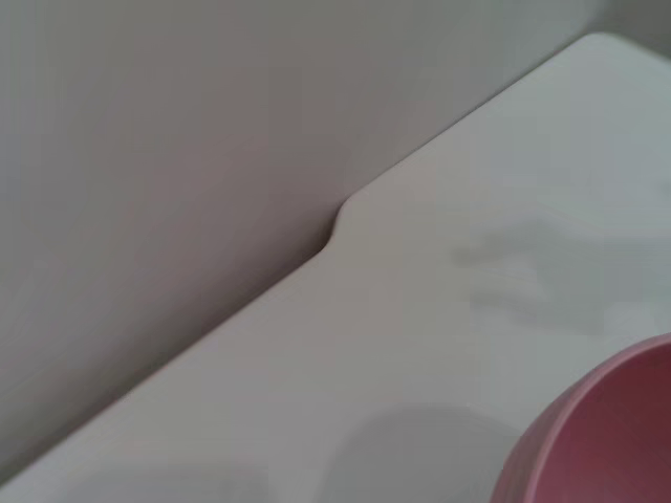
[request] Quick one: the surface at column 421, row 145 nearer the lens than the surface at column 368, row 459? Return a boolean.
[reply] false
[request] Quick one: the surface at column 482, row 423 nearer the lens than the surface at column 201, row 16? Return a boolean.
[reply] false
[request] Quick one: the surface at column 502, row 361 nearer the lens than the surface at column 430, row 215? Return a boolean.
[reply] true
